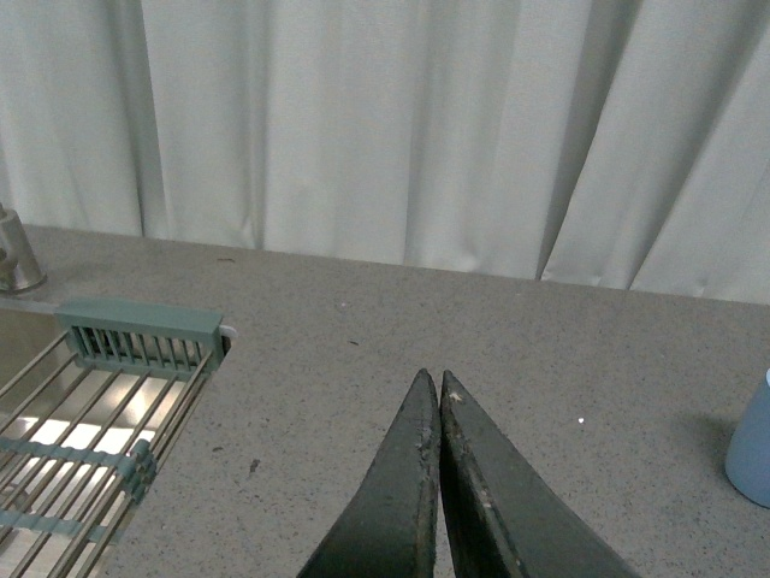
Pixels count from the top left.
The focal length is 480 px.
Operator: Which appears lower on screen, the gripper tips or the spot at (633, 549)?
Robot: The spot at (633, 549) is lower in the frame.
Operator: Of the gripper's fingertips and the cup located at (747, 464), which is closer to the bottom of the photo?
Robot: The cup located at (747, 464) is closer to the bottom edge than the gripper's fingertips.
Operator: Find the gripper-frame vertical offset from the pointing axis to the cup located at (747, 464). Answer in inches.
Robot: The gripper should go 9.7in down.
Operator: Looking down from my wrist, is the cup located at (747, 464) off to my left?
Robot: No.
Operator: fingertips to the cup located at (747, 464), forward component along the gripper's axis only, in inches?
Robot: The cup located at (747, 464): 7.6in.
